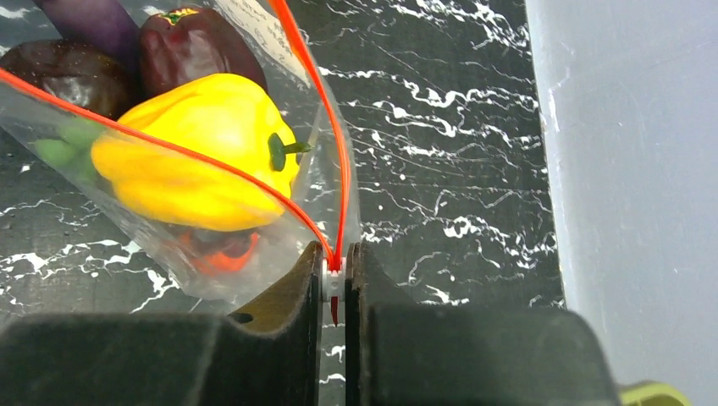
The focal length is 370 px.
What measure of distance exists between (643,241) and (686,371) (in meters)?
0.152

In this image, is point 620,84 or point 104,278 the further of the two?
point 620,84

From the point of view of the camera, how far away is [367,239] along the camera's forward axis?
1.323ft

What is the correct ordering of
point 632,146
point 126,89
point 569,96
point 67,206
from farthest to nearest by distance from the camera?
point 569,96
point 632,146
point 67,206
point 126,89

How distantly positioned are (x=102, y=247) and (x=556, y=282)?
1.786 ft

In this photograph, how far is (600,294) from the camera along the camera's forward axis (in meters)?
0.501

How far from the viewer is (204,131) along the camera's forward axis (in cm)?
15.5

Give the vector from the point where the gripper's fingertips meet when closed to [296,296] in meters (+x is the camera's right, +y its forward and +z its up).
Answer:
(-0.007, -0.062, -0.004)

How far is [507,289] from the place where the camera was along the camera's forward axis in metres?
0.478

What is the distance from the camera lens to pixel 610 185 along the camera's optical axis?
49.4cm

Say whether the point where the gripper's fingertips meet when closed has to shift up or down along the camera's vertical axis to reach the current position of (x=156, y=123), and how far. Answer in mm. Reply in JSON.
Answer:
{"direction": "up", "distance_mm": 53}

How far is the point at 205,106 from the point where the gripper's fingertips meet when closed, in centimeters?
8.5

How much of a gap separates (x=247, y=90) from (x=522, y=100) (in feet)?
1.608

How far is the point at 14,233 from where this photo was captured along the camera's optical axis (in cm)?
27.7

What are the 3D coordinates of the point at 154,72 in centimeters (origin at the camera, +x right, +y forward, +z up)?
(-10.6, 18.7, 6.9)

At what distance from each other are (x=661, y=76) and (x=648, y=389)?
0.364m

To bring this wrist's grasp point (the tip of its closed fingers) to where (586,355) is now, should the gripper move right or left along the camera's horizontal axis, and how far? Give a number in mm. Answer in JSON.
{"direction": "right", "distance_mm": 28}

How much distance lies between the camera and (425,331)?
33 mm

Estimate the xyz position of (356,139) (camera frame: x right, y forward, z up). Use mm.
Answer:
(-4, 417, 77)

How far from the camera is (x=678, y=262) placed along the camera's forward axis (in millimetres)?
425

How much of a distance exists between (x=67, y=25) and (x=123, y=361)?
0.782 feet

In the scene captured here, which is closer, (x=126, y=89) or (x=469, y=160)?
(x=126, y=89)

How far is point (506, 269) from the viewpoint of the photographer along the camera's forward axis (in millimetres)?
483

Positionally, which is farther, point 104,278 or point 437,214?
point 437,214

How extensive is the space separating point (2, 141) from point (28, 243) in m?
0.082

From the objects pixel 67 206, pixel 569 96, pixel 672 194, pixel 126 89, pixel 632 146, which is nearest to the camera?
pixel 126 89

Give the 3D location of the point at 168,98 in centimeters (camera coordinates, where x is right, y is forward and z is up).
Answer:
(-8.9, 16.9, 5.0)
